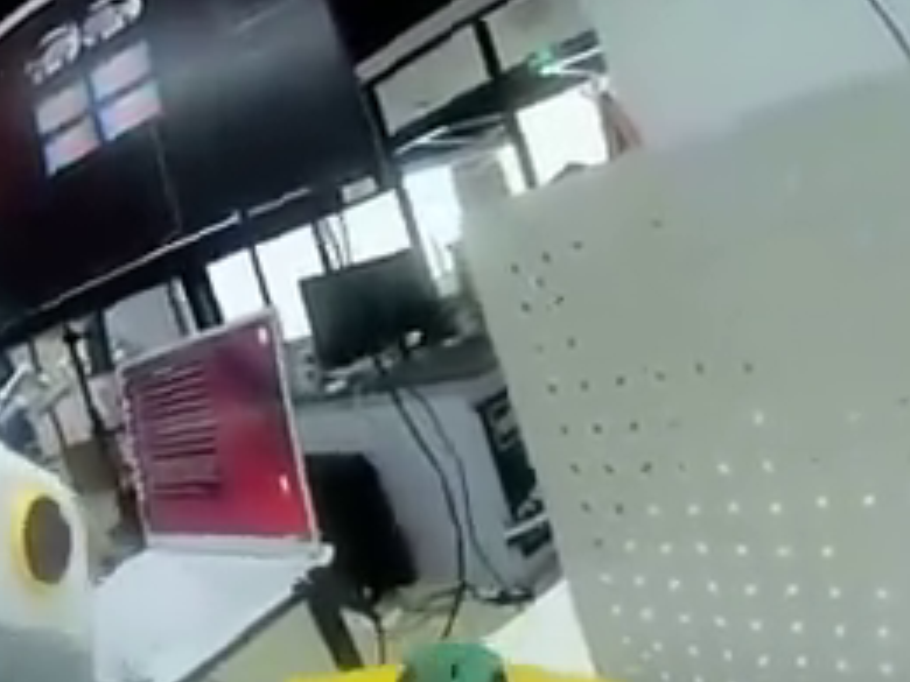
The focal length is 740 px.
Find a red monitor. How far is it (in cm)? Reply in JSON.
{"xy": [204, 403], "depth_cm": 79.3}
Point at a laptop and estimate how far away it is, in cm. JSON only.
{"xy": [229, 512], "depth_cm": 77.1}
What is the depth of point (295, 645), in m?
2.273
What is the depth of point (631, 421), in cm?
40.1
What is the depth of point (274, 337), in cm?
71.0
